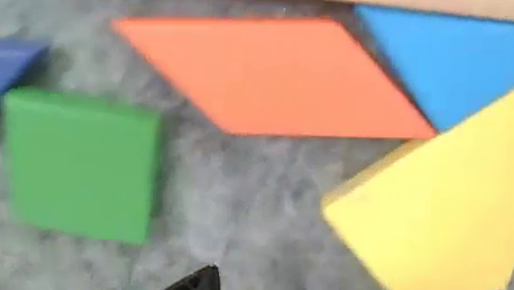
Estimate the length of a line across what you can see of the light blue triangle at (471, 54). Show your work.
Real size ~ 2.1 cm
Edges: (464, 118), (475, 19)
Apparent size = sqrt((475 - 464)**2 + (118 - 19)**2) = 100 px
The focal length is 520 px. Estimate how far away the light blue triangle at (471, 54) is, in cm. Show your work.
Depth = focal length * real size / apparent size = 520 * 2.1 / 100 = 10.9 cm
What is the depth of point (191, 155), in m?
0.136
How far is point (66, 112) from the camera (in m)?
0.121
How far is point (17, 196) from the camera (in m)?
0.134
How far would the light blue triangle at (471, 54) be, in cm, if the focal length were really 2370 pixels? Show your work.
Depth = focal length * real size / apparent size = 2370 * 2.1 / 100 = 49.8 cm
